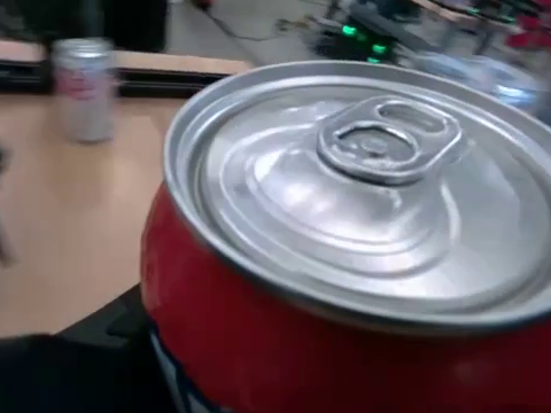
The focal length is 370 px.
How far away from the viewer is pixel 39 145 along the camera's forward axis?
490 millimetres

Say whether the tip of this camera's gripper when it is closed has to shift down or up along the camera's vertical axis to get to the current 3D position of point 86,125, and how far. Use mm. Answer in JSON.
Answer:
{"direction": "up", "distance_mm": 128}

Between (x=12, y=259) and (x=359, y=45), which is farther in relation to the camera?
(x=359, y=45)

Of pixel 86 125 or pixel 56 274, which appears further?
pixel 86 125

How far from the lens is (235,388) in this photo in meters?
0.060

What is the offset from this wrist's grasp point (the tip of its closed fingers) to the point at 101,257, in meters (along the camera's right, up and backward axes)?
(-0.191, -0.033, -0.278)

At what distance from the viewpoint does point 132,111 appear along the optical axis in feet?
1.997

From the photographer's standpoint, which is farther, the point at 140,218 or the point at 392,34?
the point at 392,34

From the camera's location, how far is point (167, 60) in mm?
780

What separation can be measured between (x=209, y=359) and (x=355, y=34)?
3848 millimetres

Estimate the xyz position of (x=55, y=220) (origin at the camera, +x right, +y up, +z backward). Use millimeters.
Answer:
(-238, -16, -407)

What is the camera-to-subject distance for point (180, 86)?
0.686 metres

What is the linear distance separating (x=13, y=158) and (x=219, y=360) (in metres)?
0.513

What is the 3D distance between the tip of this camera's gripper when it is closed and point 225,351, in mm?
52

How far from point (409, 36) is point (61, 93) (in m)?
3.239

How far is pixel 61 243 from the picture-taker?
38.7 centimetres

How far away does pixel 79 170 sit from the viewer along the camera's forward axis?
47.5 centimetres

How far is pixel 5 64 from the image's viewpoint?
573 millimetres

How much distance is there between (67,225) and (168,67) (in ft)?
1.501

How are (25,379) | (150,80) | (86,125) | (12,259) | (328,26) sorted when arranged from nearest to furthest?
(25,379), (12,259), (86,125), (150,80), (328,26)

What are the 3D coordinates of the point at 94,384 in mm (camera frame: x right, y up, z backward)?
(-22, -22, -45)

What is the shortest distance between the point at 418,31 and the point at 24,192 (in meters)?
3.623

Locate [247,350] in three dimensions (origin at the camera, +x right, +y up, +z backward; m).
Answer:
(-0.004, -0.023, -0.060)

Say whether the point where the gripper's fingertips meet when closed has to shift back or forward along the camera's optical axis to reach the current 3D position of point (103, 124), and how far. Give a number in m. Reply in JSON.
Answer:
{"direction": "forward", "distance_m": 0.410}

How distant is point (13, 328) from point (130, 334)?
1.073 ft

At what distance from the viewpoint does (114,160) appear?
1.667ft

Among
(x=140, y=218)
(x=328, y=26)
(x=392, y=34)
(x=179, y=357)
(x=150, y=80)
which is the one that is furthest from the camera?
(x=328, y=26)
